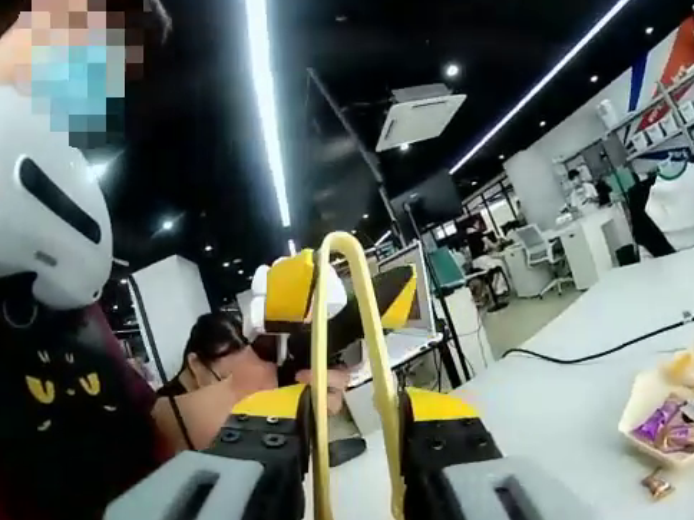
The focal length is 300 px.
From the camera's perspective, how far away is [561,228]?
9.742 ft

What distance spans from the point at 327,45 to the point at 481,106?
99.64 inches

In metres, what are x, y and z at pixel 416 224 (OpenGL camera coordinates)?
(0.476, 0.245, -2.023)

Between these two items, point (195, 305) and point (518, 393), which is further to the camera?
point (195, 305)

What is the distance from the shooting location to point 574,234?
259.0 centimetres

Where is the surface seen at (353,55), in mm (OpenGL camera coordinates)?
(47, 1836, -2256)

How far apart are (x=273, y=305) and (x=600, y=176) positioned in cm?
406.9

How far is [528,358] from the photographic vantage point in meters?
0.585

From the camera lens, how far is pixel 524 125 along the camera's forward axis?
13.937ft

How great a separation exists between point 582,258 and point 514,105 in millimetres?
2328

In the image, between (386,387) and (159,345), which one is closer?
(386,387)

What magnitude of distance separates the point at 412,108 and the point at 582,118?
3498 mm

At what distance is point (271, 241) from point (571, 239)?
478.9 cm

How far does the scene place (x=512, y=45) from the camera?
7.663 feet

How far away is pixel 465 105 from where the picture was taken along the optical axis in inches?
136.19

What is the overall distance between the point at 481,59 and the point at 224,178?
11.072 ft

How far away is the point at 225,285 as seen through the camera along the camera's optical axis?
5.439m

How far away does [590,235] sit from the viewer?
246.4 centimetres

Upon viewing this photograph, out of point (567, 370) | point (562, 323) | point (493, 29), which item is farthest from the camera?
point (493, 29)

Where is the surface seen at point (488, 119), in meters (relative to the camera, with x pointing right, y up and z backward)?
(2.149, 2.141, -3.887)

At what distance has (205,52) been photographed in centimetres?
170.6

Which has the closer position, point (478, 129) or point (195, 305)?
point (478, 129)

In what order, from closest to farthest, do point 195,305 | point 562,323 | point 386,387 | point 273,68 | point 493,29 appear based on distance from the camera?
point 386,387 < point 562,323 < point 273,68 < point 493,29 < point 195,305
